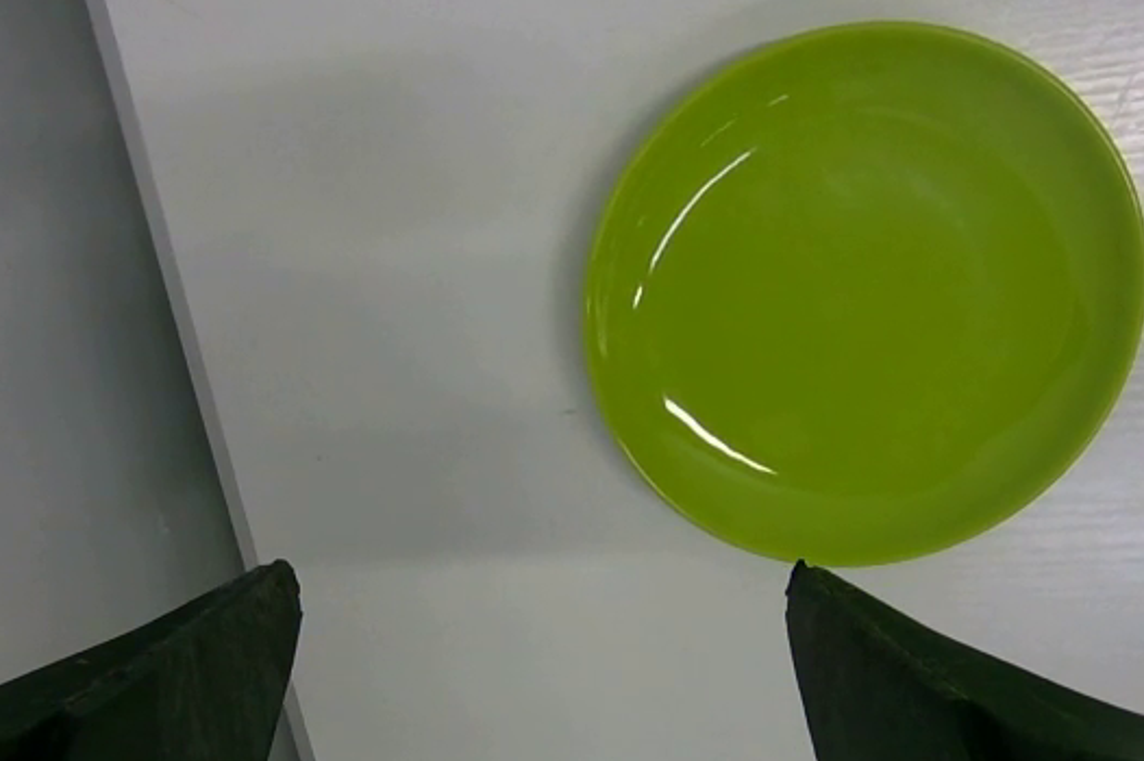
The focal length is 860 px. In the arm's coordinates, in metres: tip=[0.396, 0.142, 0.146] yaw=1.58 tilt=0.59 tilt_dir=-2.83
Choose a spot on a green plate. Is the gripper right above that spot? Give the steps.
Green plate: pixel (871, 270)
Going straight down, the gripper lands at: (631, 423)
Error right in the picture ≈ 0.066 m
Error up in the picture ≈ 0.045 m
Picture right, in the arm's axes = (cos(yaw), sin(yaw)) = (cos(1.58), sin(1.58)) = (-0.009, 1.000)
Picture up, in the arm's axes = (-sin(yaw), cos(yaw)) = (-1.000, -0.009)
Move = error right × picture right + error up × picture up = 0.066 × (-0.009, 1.000) + 0.045 × (-1.000, -0.009) = (-0.046, 0.066) m
Goal = tip + move = (0.396, 0.142) + (-0.046, 0.066) = (0.350, 0.208) m
Distance to move = √((-0.046)² + 0.066²) = 0.080 m
Lined up (within 0.02 m)? 0.080 ≥ 0.02, so no
